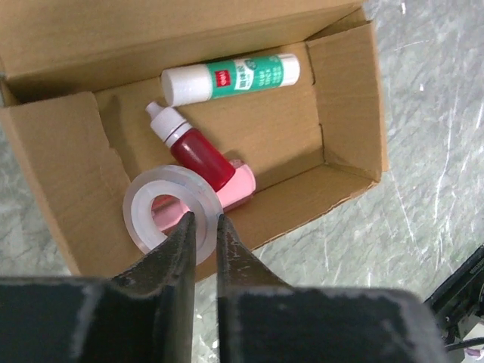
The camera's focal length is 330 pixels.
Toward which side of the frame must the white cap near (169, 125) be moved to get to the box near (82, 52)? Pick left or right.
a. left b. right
a. left
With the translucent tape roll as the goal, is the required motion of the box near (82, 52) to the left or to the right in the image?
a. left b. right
b. right
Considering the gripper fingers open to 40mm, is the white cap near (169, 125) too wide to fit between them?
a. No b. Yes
a. No
